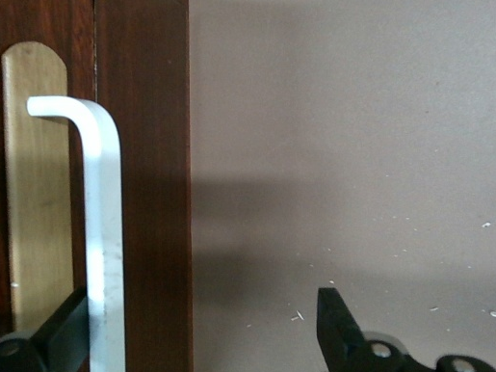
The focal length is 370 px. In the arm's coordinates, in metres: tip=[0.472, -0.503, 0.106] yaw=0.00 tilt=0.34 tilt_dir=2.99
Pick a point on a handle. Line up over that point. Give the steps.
Handle: pixel (94, 122)
Where the gripper would land: (269, 244)
Offset right in the image ≈ -0.022 m
Offset up in the image ≈ 0.079 m
Image right, in the arm's axes = (cos(yaw), sin(yaw)) = (cos(0.00), sin(0.00)) = (1.000, 0.000)
Image up, in the arm's axes = (-sin(yaw), cos(yaw)) = (0.000, 1.000)
Move = offset right · image right + offset up · image up = -0.022 · (1.000, 0.000) + 0.079 · (0.000, 1.000) = (-0.022, 0.079) m
New position = tip + move = (0.472, -0.503) + (-0.022, 0.079) = (0.450, -0.424) m
Distance to move = √((-0.022)² + 0.079²) = 0.082 m
Already lined up (within 0.02 m)? 0.082 ≥ 0.02, so no
